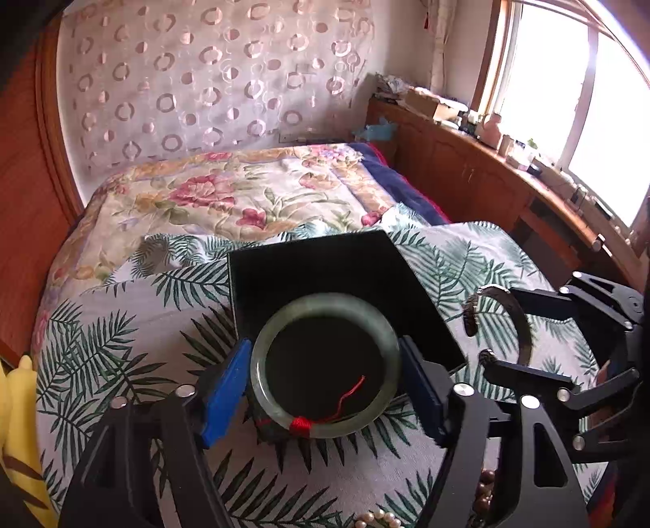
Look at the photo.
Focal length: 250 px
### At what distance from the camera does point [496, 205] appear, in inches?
It's about 42.1 in away.

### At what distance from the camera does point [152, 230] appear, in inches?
It's about 25.8 in away.

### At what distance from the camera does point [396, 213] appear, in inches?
It's about 32.9 in away.

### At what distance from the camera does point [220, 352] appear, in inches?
It's about 7.0 in away.

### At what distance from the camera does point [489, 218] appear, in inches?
It's about 44.7 in away.

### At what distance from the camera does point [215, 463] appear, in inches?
It's about 4.8 in away.

